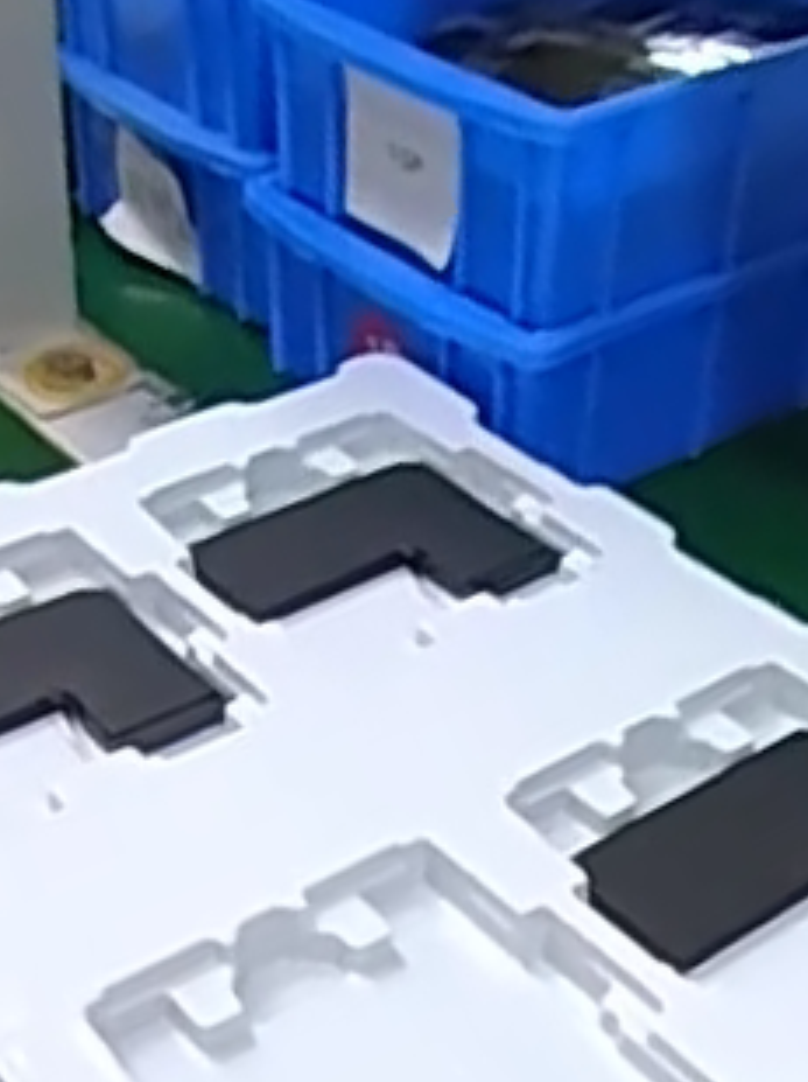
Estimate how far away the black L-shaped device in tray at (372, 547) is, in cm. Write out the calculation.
Edge pixels: (199, 582), (551, 545)
Actual size ≈ 9.0 cm
Size in pixels = √((551 − 199)² + (582 − 545)²) = 354 px
Focal length ≈ 1970 px
Distance from the camera = focal length × actual size / size in pixels = 1970 × 9.0 / 354 = 50.1 cm
